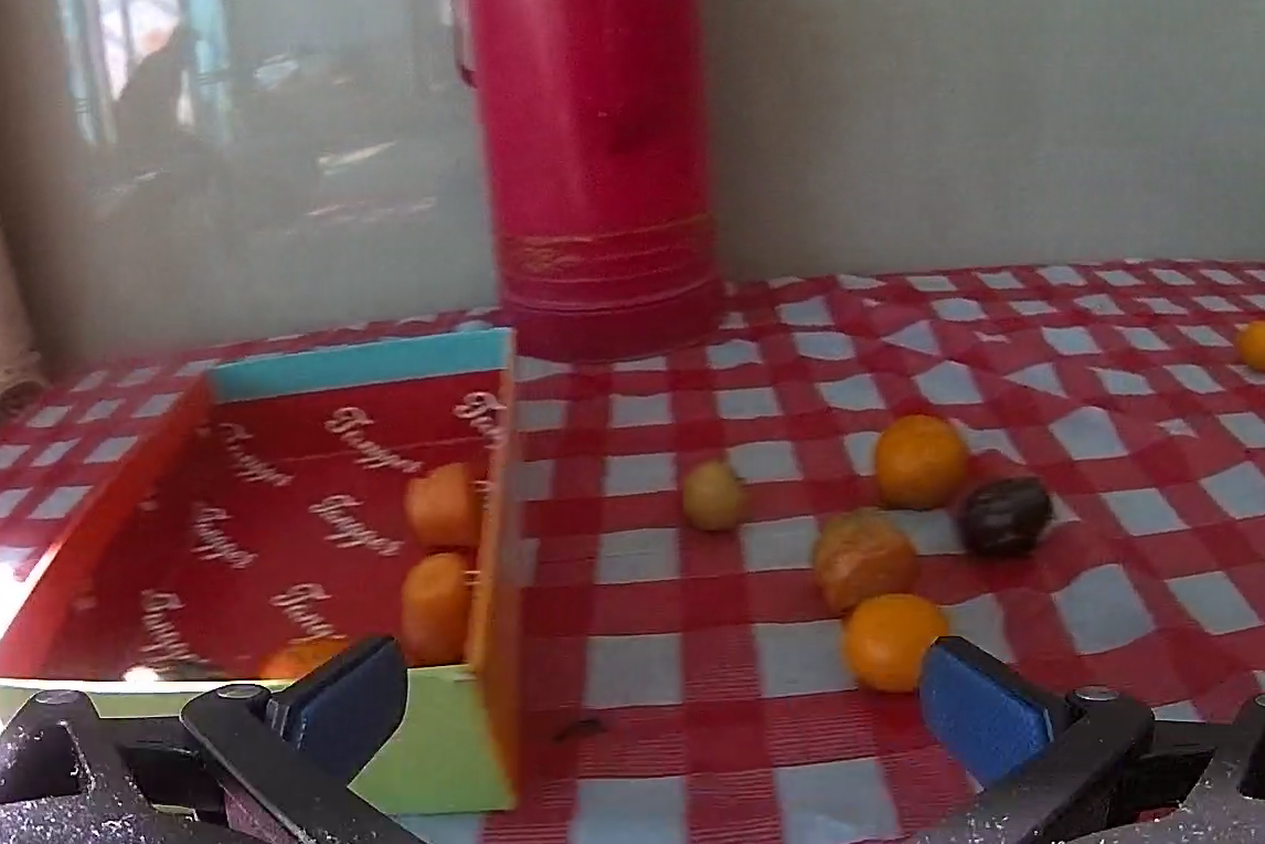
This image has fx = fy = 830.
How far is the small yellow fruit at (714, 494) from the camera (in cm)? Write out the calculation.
Physical span ≈ 2.8 cm
Edge pixels: (714, 460), (714, 531)
Apparent span = 531 - 460 = 71 px
Distance = focal length * physical span / apparent span = 830 * 2.8 / 71 = 32.7 cm
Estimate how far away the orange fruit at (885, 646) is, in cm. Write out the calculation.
Physical span ≈ 3.1 cm
Edge pixels: (864, 685), (914, 595)
Apparent span = sqrt((914 - 864)^2 + (685 - 595)^2) = 103 px
Distance = focal length * physical span / apparent span = 830 * 3.1 / 103 = 25.0 cm
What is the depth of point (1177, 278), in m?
0.566
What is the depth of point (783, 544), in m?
0.314
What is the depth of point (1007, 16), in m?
0.532
